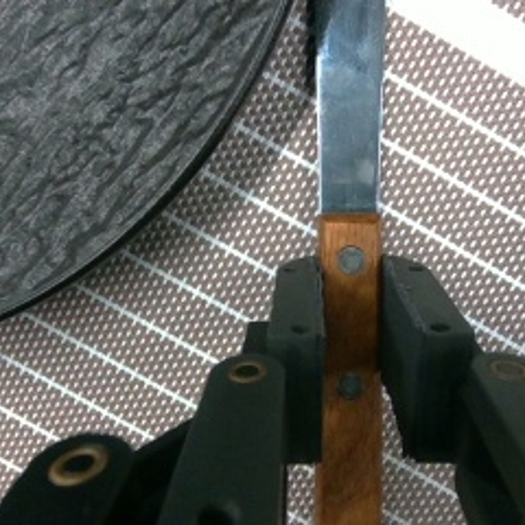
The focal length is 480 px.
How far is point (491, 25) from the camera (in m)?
0.10
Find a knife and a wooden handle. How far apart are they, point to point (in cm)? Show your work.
Knife: at (346, 464), depth ~ 9.3 cm
Wooden handle: at (346, 504), depth ~ 9.4 cm
Offset across the image ~ 0.8 cm
Depth offset = 9.4 - 9.3 = 0.1 cm
Distance = sqrt(offset across the image**2 + depth offset**2) = sqrt(0.8**2 + 0.1**2) = 0.8 cm
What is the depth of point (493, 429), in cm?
6.2
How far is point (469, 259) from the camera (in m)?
0.10
